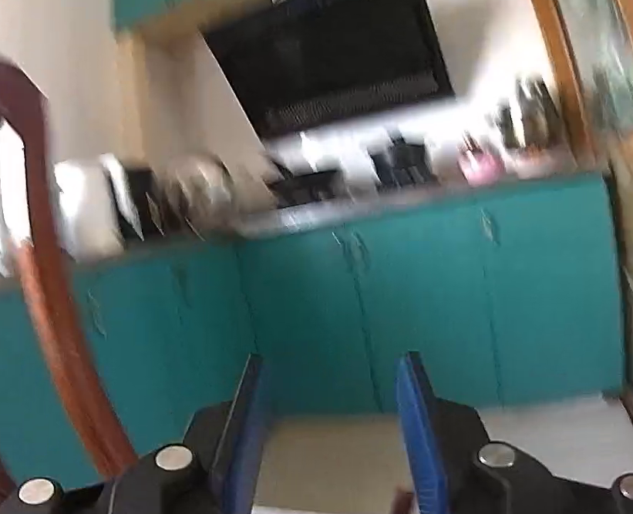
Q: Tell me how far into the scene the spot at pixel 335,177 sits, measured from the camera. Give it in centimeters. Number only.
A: 178.8
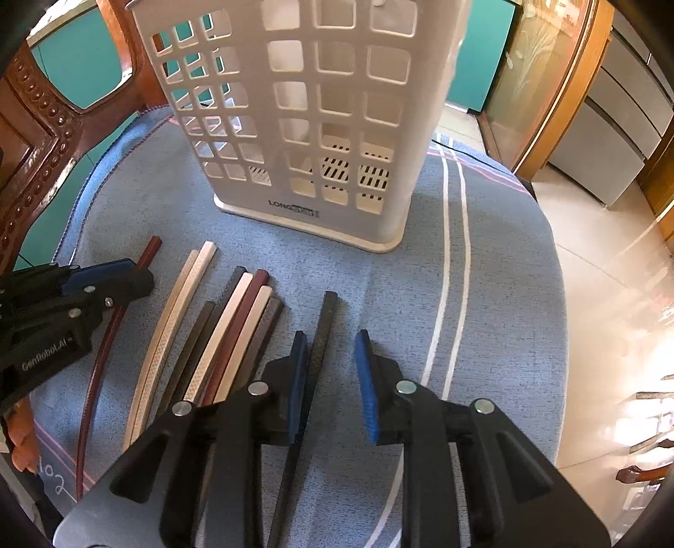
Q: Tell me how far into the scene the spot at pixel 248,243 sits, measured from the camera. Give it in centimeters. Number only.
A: 15.0
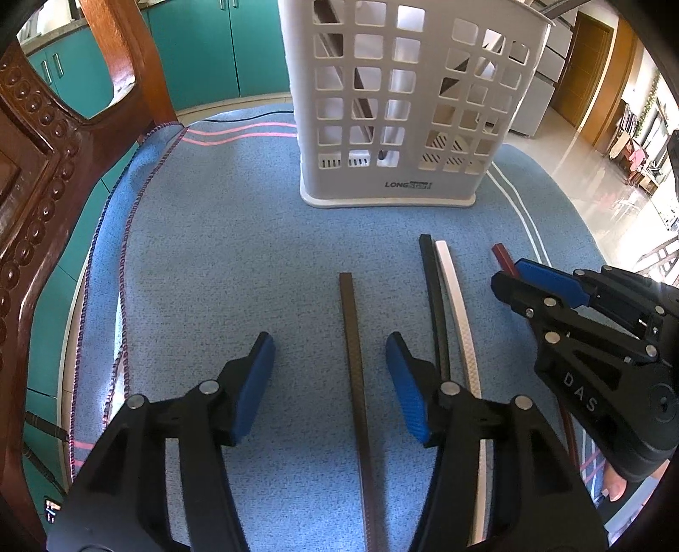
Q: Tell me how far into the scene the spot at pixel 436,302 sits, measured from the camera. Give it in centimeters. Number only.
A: 12.8
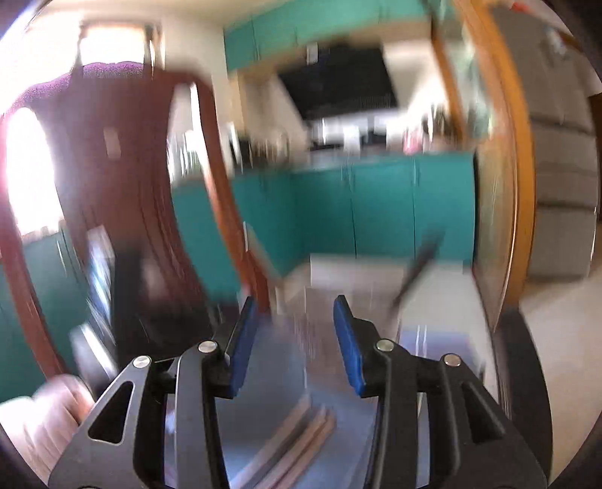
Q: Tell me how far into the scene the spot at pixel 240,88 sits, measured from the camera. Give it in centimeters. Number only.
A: 167.0
